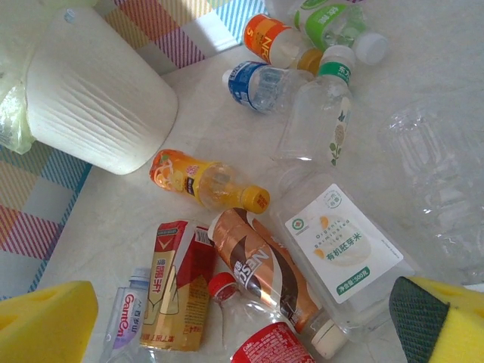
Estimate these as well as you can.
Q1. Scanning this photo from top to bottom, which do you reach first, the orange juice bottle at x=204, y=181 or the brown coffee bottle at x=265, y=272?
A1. The orange juice bottle

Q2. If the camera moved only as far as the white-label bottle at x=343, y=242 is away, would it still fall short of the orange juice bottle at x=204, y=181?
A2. Yes

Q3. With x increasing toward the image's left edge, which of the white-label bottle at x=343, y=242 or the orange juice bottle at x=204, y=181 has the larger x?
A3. The orange juice bottle

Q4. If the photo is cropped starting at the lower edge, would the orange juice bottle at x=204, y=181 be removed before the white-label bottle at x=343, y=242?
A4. No

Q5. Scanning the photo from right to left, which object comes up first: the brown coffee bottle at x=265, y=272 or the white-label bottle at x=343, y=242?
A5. The white-label bottle

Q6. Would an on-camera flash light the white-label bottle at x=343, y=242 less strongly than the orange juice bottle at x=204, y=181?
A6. No

